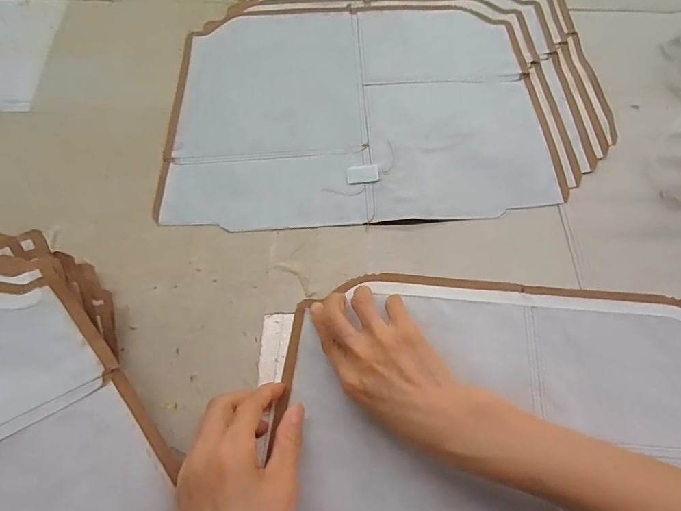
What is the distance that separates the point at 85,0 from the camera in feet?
1.94

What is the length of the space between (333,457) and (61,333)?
22.7 centimetres

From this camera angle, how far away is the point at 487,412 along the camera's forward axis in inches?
10.37

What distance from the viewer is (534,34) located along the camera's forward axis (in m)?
0.52

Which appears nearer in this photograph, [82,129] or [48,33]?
[82,129]

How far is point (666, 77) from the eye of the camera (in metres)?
0.48

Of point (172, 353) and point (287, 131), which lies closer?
point (172, 353)

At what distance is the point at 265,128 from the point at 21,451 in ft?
1.17

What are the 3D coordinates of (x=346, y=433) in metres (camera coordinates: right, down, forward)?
(0.006, 0.144, 0.328)

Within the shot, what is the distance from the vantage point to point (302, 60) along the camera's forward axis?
1.689 ft

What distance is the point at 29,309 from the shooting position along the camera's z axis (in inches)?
13.13

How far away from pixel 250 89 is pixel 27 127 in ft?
0.82

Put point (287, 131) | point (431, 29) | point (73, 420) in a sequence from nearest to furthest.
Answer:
point (73, 420), point (287, 131), point (431, 29)

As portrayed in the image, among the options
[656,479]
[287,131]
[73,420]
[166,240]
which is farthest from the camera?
[287,131]

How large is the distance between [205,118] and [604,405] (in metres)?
0.49

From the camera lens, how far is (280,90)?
0.50m

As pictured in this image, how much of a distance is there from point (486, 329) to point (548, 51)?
1.247 feet

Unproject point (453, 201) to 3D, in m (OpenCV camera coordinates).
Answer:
(0.118, -0.056, 0.416)

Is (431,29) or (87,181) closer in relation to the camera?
(87,181)

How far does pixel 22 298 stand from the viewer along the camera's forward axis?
336mm

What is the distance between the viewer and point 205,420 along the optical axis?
0.29m

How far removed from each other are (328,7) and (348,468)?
55.1cm

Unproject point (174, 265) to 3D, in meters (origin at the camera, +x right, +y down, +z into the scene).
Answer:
(-0.153, 0.010, 0.394)
